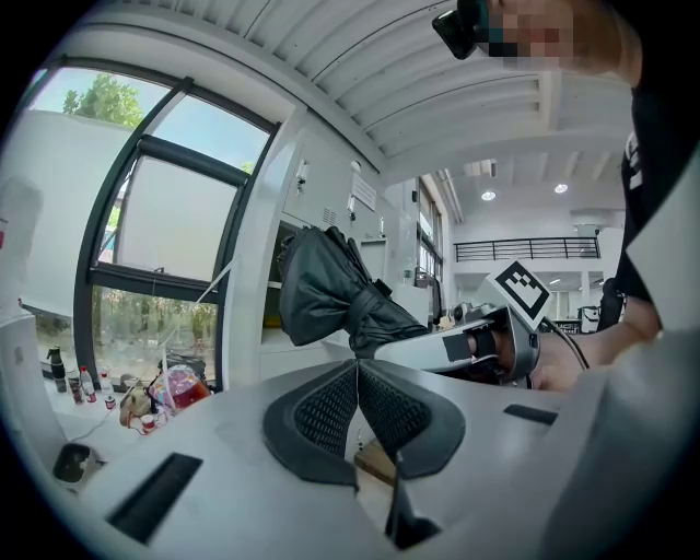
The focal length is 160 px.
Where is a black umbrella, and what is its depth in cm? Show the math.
Location: (329, 294)
Edge pixels: (292, 339), (369, 275)
Size in pixels = √((369 − 292)² + (339 − 275)²) = 100 px
Real size ≈ 11.0 cm
Distance = focal length × real size ÷ size in pixels = 160 × 11.0 ÷ 100 = 17.6 cm
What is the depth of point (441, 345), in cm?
11.6
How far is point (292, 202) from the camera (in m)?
0.552
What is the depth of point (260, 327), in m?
0.467
